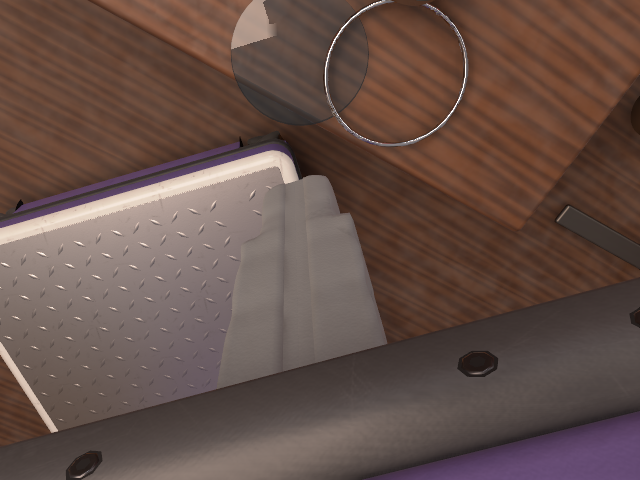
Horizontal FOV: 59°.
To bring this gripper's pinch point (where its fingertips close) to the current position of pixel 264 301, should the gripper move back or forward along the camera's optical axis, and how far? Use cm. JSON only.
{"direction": "back", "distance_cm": 6.9}

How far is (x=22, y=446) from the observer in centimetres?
7.9

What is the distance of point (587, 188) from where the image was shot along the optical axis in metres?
1.00

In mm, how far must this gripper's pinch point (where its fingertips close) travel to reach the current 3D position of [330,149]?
772

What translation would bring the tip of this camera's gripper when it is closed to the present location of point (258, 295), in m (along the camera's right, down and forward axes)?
(-0.008, 0.020, -0.066)

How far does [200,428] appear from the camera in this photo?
0.07 metres

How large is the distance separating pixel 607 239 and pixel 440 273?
30.5cm

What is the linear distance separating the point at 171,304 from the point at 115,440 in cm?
79.0

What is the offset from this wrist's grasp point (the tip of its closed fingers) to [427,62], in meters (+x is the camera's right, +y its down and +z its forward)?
(0.133, -0.203, 0.492)

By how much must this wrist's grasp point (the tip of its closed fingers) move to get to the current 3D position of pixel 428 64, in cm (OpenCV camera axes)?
(13.4, -20.1, 49.3)

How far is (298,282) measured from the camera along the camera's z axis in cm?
12.1

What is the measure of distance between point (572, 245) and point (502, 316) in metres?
1.07

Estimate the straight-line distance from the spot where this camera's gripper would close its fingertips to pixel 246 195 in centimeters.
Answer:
59.5

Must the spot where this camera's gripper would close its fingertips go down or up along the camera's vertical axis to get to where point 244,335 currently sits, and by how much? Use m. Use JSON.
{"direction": "down", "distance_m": 0.027}

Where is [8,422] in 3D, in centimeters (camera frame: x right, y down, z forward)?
(-63.4, 37.1, 115.7)

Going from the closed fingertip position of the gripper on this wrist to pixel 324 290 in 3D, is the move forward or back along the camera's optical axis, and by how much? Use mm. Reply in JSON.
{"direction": "back", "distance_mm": 72}

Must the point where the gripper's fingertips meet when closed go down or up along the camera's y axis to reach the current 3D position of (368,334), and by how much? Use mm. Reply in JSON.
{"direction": "down", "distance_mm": 25}

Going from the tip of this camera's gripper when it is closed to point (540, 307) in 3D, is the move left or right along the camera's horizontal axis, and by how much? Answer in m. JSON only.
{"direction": "right", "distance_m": 0.033}

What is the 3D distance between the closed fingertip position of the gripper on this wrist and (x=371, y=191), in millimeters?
804

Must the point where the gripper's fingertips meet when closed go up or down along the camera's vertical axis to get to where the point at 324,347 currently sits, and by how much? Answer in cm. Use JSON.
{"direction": "down", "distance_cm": 2.7}
